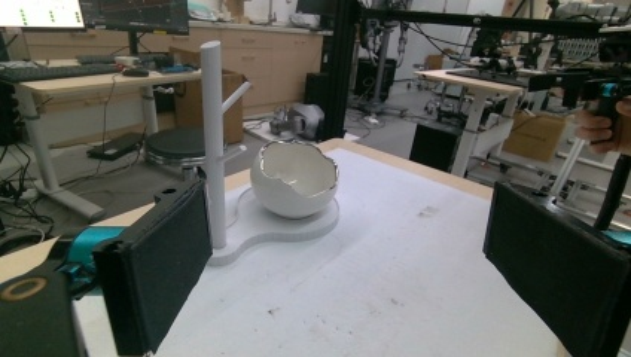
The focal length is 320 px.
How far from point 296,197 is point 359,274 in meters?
0.13

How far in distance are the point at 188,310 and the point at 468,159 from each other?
7.144ft

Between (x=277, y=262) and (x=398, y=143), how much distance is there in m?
2.79

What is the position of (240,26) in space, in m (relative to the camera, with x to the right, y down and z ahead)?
(-0.651, -1.339, 2.836)

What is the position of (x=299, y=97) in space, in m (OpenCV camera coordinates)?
(-0.163, -0.924, 3.726)

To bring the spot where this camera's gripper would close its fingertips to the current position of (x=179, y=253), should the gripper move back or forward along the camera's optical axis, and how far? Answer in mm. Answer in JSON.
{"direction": "back", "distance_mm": 38}

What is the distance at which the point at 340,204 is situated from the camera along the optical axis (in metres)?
0.58

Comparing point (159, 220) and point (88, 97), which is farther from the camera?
point (88, 97)

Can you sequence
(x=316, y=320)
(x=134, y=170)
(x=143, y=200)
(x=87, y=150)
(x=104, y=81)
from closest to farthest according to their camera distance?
(x=316, y=320) < (x=104, y=81) < (x=143, y=200) < (x=134, y=170) < (x=87, y=150)

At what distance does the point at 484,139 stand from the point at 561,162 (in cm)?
100.5

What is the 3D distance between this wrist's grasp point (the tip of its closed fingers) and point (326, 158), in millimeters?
414

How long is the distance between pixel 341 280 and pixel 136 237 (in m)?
0.37

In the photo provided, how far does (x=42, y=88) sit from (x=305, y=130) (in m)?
1.79

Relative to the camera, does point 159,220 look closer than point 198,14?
Yes

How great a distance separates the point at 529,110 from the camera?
3016 mm

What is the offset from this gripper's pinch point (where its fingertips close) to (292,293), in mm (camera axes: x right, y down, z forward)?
(-36, 130, 264)

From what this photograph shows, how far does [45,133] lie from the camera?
1553 millimetres

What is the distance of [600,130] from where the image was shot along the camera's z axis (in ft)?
1.52

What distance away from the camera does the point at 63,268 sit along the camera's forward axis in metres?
0.06

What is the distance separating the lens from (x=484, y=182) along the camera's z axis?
236.4 centimetres

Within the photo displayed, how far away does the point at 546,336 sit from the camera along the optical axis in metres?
0.35

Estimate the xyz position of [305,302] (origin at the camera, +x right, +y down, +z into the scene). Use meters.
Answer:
(-0.009, 0.143, 0.366)

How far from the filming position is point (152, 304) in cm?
6.3

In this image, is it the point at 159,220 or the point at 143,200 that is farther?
the point at 143,200

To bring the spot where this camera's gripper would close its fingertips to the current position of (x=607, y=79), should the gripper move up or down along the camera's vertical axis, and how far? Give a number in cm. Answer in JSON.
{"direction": "up", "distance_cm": 13.2}

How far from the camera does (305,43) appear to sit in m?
3.52

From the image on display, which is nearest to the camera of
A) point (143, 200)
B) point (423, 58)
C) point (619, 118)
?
point (619, 118)
